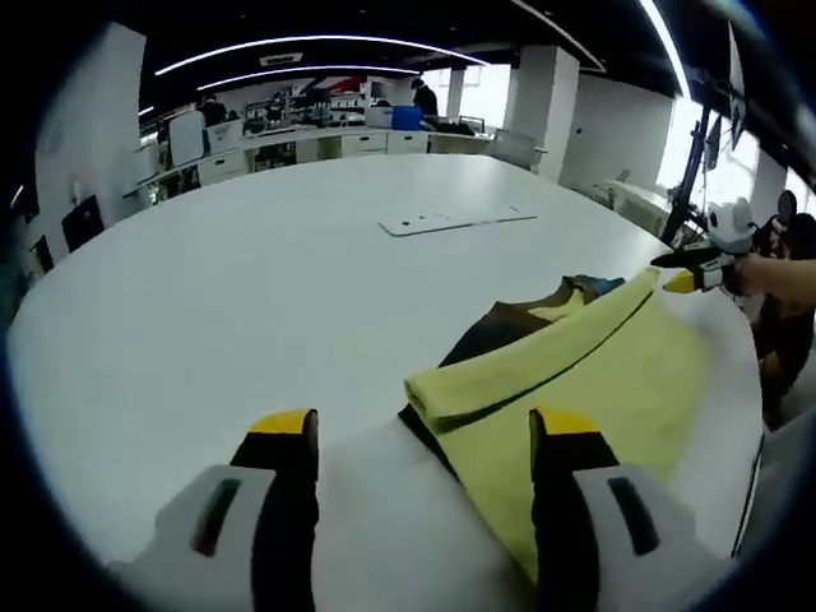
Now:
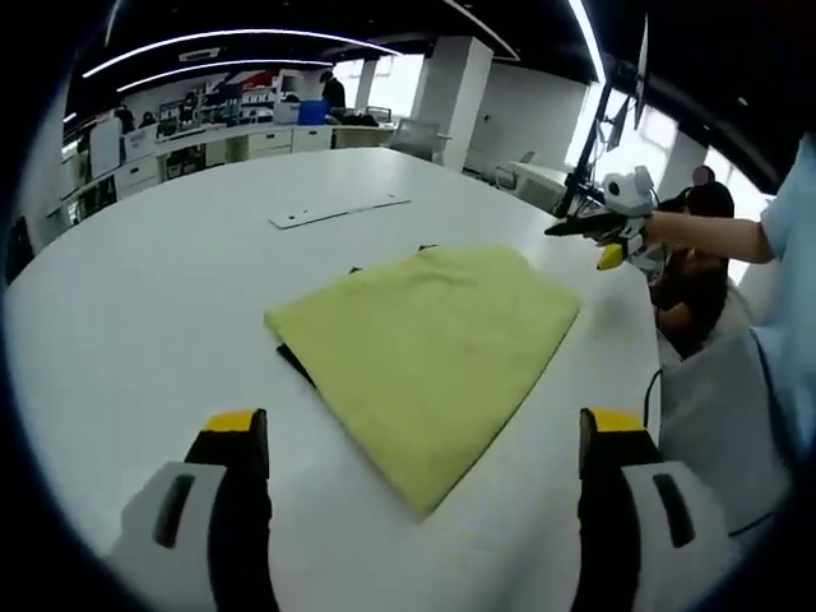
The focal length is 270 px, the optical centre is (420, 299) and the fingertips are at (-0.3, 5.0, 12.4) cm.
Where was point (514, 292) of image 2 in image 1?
[660, 341]
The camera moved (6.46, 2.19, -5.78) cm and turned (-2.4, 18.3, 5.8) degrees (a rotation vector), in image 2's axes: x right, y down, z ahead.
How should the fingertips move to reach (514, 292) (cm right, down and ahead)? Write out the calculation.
In image 1: (660, 341)
Lens distortion: too large to triangulate
Depth ~ 33.7 cm
Right of the camera ~ 12.3 cm
Down from the camera ~ -0.9 cm
From the fingertips = (right, down, depth) - fingertips = (12.3, -0.9, 33.7) - (-0.3, 5.0, 12.4) = (12.6, -5.9, 21.3) cm
Between the fingers? no
